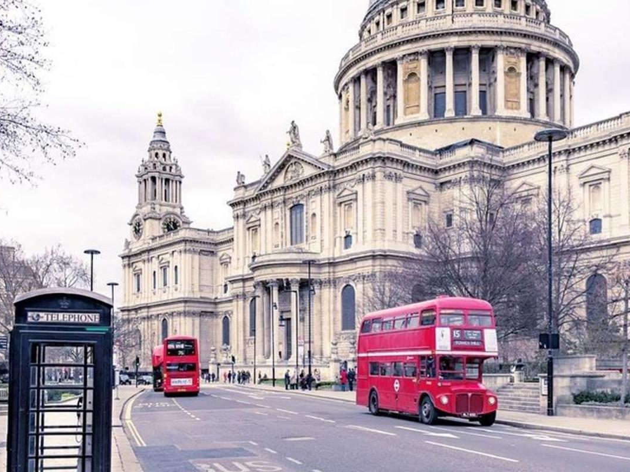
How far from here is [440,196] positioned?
7950 cm

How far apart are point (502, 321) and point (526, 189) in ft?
104

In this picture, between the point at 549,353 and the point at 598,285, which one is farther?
the point at 598,285

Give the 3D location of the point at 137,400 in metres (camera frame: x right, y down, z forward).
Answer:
(-9.49, 8.84, 48.61)

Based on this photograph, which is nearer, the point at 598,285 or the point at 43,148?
the point at 43,148

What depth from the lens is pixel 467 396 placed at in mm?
28532

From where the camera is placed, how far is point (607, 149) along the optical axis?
222 ft

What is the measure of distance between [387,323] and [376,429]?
687 centimetres

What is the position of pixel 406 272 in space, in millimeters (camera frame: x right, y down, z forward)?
(5492, 2179, 54719)

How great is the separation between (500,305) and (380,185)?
3150 centimetres

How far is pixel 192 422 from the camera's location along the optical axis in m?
30.6

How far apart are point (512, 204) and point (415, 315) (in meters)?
28.6

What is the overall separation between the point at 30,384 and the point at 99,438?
1095mm

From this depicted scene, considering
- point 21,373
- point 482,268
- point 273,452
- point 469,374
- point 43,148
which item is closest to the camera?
point 21,373

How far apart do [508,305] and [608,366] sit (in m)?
8.09

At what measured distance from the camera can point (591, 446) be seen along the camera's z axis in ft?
72.1

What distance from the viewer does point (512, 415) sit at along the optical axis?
3296 centimetres

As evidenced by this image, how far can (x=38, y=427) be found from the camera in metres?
11.2

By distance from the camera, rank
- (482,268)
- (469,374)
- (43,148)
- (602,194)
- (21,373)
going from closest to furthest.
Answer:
1. (21,373)
2. (43,148)
3. (469,374)
4. (482,268)
5. (602,194)

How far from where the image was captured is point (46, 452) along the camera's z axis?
17.2m

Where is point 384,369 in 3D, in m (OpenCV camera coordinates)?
(2.54, 4.85, 33.20)

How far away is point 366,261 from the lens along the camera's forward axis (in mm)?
74452
